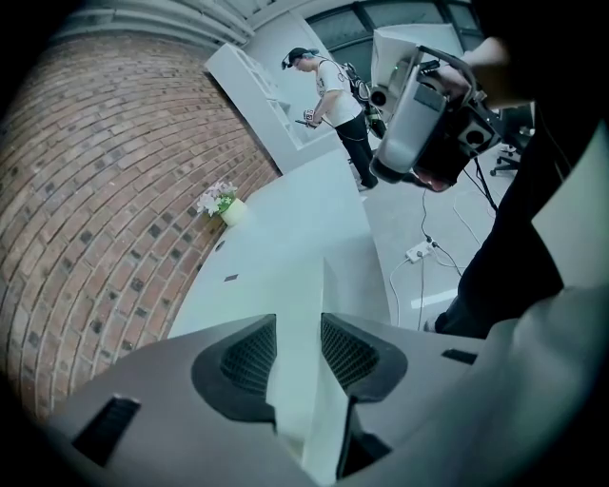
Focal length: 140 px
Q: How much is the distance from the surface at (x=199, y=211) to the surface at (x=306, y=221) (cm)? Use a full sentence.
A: The Euclidean distance from the surface at (x=199, y=211) to the surface at (x=306, y=221) measures 46.3 cm.
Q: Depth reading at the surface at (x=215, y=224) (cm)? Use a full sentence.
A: The surface at (x=215, y=224) sits 64.6 cm from the camera.
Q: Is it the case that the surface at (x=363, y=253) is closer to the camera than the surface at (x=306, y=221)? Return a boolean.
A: true
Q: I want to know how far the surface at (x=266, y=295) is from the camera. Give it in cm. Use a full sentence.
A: The surface at (x=266, y=295) lies at roughly 15.7 cm from the camera.
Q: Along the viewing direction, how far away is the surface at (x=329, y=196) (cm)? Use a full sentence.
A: The picture puts the surface at (x=329, y=196) at a depth of 36.2 cm.
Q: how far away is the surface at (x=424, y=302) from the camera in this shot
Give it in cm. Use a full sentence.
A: The surface at (x=424, y=302) has a depth from the camera of 59.1 cm.
